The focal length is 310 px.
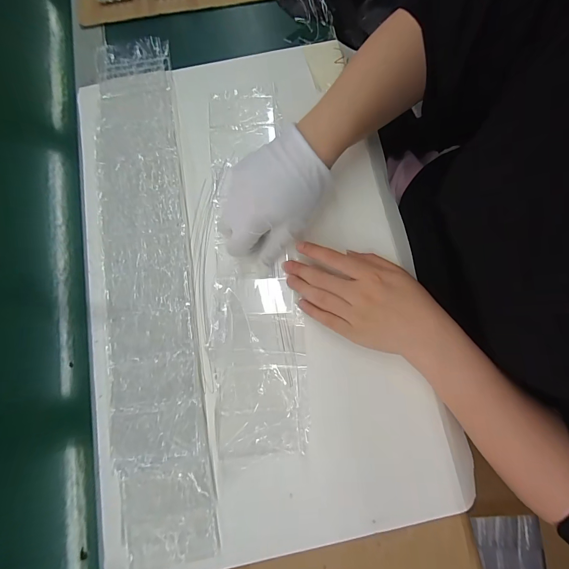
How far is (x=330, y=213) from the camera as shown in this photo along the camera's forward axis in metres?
0.354

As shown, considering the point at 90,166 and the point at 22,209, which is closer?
the point at 90,166

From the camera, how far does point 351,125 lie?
0.283 meters

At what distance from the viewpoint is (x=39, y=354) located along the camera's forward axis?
0.839 meters

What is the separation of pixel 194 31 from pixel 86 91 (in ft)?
0.528

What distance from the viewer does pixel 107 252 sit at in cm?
36.4

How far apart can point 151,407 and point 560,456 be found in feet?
1.200

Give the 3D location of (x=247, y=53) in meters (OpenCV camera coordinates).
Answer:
(-0.046, -0.298, 0.392)

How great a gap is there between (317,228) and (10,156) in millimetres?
842

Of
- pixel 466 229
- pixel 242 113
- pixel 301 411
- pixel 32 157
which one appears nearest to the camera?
pixel 466 229

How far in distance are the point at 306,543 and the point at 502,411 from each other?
21.7cm

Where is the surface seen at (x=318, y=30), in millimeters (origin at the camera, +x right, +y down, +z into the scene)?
(45, -332, 385)

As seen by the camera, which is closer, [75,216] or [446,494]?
[446,494]

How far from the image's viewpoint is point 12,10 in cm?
73.2

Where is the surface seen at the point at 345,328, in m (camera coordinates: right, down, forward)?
(0.061, 0.042, 0.305)

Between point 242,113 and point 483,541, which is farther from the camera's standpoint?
point 483,541

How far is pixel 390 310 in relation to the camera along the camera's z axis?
0.284 metres

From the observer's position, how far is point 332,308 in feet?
1.002

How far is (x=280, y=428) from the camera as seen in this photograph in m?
0.324

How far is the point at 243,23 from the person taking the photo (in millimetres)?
399

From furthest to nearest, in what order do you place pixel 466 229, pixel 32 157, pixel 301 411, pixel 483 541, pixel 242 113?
pixel 32 157, pixel 483 541, pixel 242 113, pixel 301 411, pixel 466 229

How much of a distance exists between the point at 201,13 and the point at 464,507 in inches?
25.75

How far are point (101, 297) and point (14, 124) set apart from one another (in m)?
0.706
